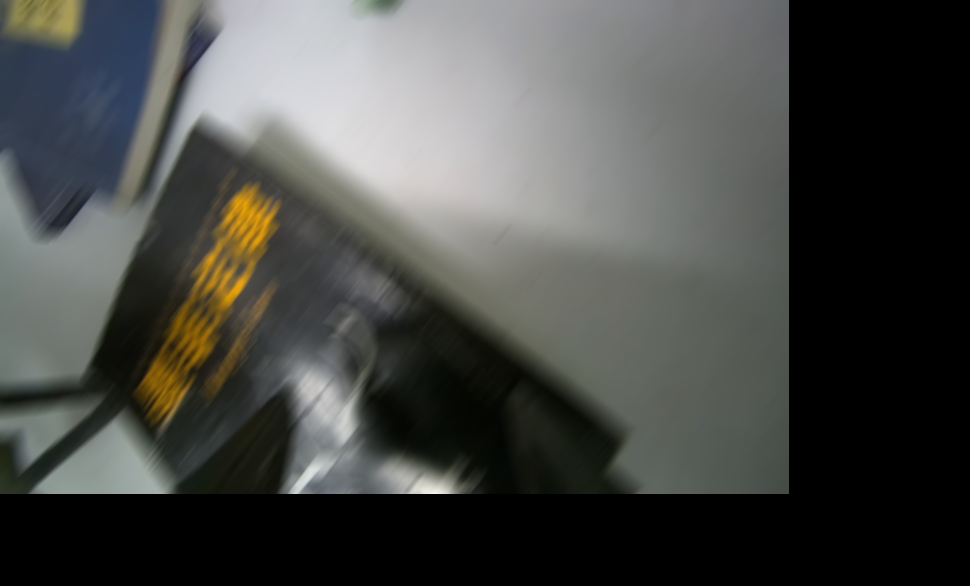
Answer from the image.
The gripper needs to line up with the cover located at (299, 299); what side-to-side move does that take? Estimate: 4.1 centimeters left.
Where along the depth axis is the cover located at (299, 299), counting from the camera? Close to 11.9 centimeters.
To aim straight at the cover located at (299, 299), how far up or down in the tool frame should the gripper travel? 1.4 centimeters up in the wrist view.
